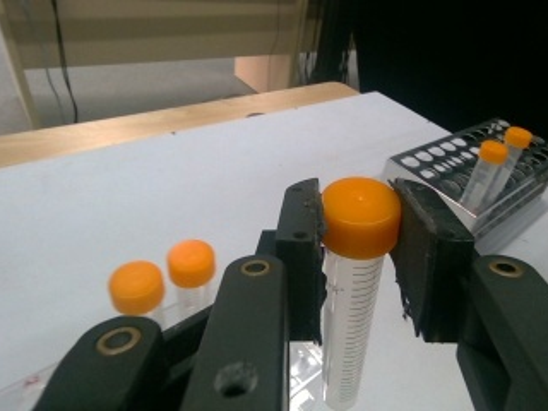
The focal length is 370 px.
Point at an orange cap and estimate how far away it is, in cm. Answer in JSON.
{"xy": [190, 256], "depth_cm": 16.7}
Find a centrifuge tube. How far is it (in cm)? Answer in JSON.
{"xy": [136, 279], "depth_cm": 15.2}
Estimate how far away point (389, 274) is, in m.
0.347
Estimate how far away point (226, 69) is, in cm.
243.7
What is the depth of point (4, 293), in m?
0.266
